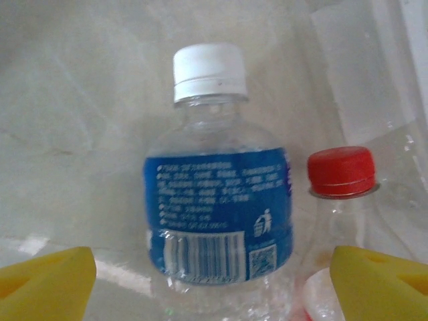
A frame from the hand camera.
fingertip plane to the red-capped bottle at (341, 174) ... 35 mm.
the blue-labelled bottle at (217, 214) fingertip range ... 19 mm.
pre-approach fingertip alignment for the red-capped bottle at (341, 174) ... 59 mm to the right, then 15 mm up.
